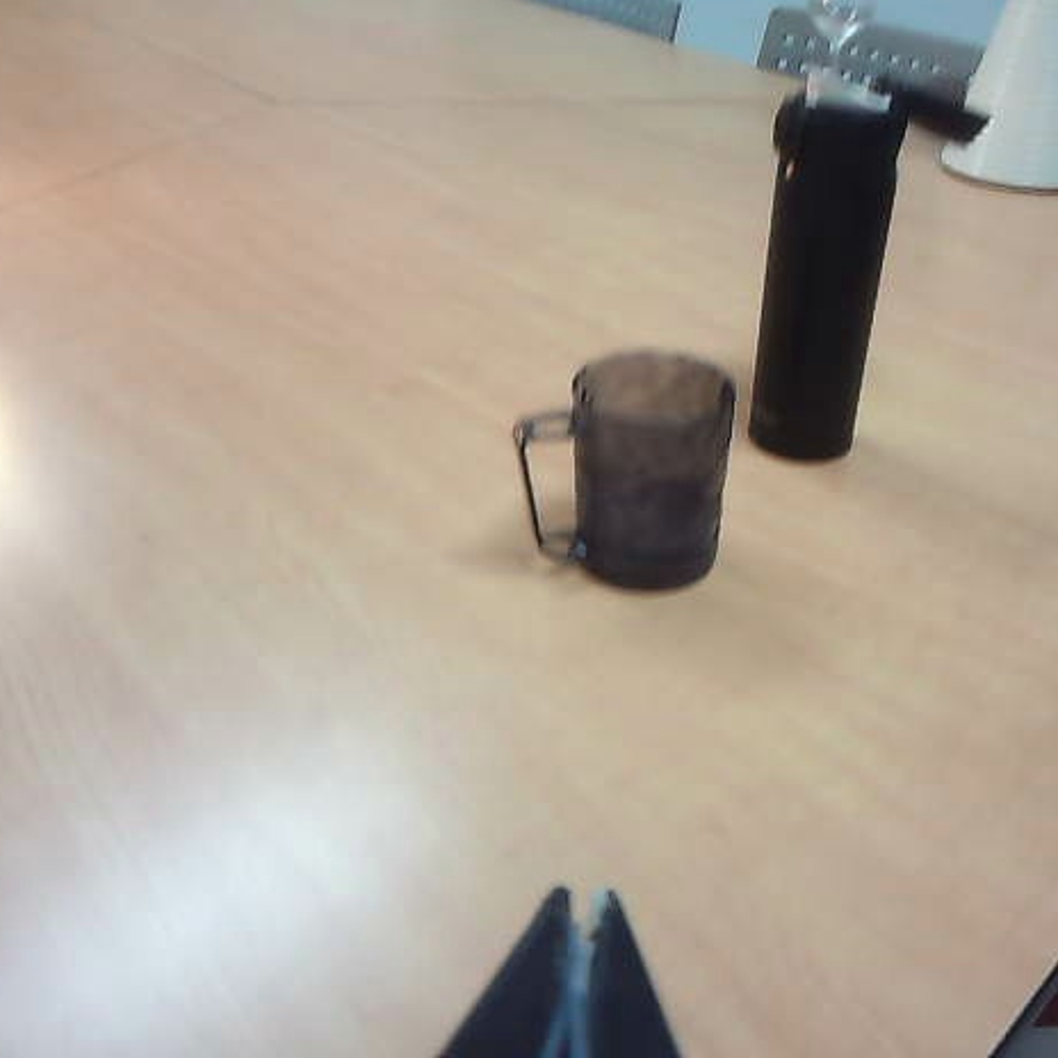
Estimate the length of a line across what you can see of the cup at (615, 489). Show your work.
Real size ≈ 11.4 cm
Opposite edges: (604, 580), (634, 349)
Size in pixels = √((634 − 604)² + (580 − 349)²) = 233 px
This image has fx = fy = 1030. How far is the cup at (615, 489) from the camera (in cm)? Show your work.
Distance from the camera = focal length × real size / size in pixels = 1030 × 11.4 / 233 = 50.4 cm
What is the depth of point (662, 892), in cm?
36.3
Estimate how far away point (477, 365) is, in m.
0.695
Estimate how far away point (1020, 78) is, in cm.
107.0
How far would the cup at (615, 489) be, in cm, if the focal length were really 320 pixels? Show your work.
Distance from the camera = focal length × real size / size in pixels = 320 × 11.4 / 233 = 15.7 cm
